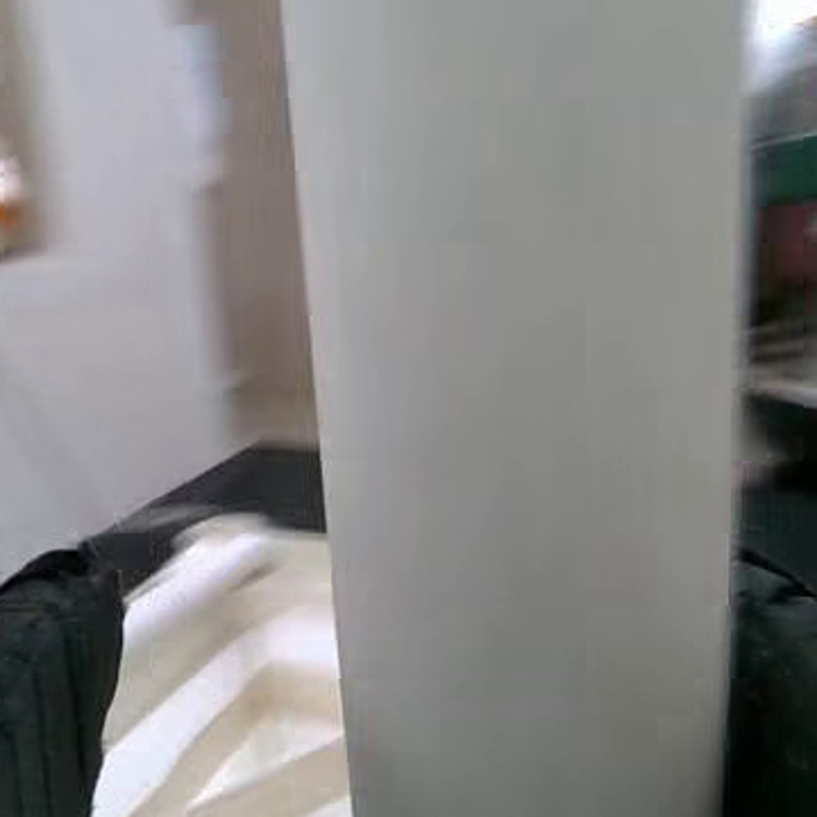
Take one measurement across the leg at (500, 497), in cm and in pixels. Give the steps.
Physical size ≈ 3.1 cm
Opposite edges: (327, 497), (734, 497)
Size in pixels = 734 - 327 = 407 px
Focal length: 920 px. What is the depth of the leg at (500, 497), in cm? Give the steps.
Depth = focal length × physical size / size in pixels = 920 × 3.1 / 407 = 7.0 cm
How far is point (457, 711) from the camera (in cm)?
7.3
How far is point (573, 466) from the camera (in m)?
0.065
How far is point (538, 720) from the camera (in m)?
0.070
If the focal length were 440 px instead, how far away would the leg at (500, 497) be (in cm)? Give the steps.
Depth = focal length × physical size / size in pixels = 440 × 3.1 / 407 = 3.4 cm
